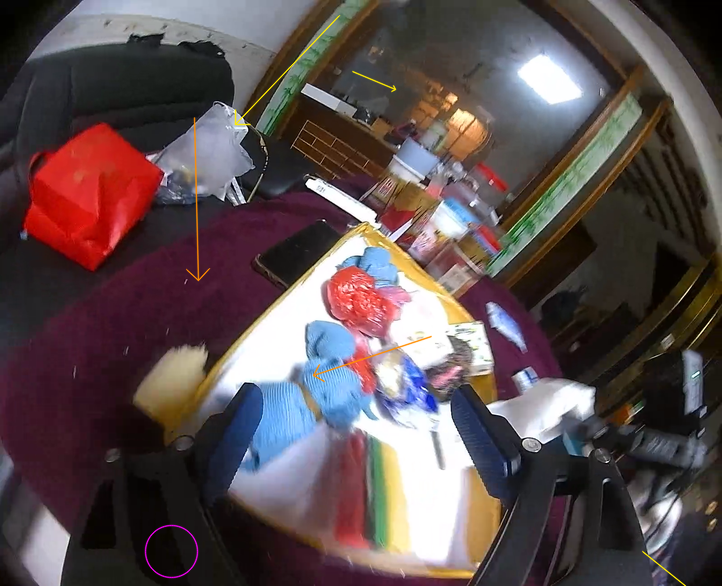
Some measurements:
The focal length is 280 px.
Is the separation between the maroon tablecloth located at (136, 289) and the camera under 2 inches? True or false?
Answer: false
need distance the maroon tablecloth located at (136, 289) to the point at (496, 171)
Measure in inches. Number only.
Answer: 60.6
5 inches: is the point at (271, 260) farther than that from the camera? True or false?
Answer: true
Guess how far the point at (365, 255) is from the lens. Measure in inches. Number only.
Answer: 10.8
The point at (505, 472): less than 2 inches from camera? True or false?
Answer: false
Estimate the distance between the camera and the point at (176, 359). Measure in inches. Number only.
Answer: 5.1
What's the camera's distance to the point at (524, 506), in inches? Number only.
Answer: 1.8
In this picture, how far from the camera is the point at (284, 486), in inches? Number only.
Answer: 5.1
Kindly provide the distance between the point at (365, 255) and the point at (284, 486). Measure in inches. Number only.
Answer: 8.5
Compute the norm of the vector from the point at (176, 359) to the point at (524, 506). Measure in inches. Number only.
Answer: 6.5
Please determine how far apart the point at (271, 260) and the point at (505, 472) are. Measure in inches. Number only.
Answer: 9.6
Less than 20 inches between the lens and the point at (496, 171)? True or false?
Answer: false
